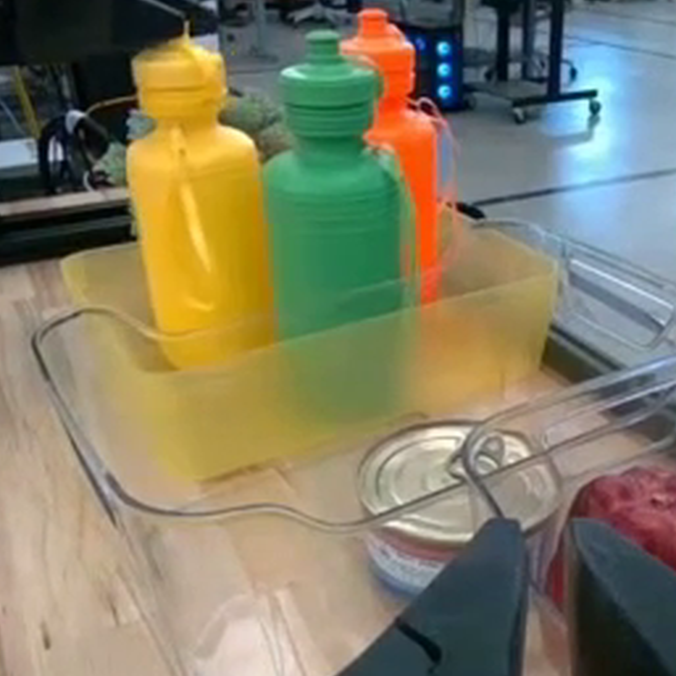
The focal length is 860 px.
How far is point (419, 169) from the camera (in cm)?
51.4
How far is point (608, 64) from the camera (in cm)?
602.1
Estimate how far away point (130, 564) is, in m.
0.379
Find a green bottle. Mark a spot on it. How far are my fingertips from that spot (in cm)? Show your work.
Where the fingertips would meet: pixel (546, 553), depth ≈ 10.9 cm
Green bottle: pixel (338, 201), depth ≈ 41.7 cm
Forward = object depth - fingertip depth = 41.7 - 10.9 = 30.8 cm
Right of the fingertips ≈ -7.2 cm
Down from the fingertips ≈ -11.9 cm
Straight-line distance = √(forward² + right² + down²) = √(30.8² + (-7.2)² + (-11.9)²) = 33.8 cm
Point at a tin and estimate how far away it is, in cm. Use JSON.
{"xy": [414, 466], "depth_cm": 36.5}
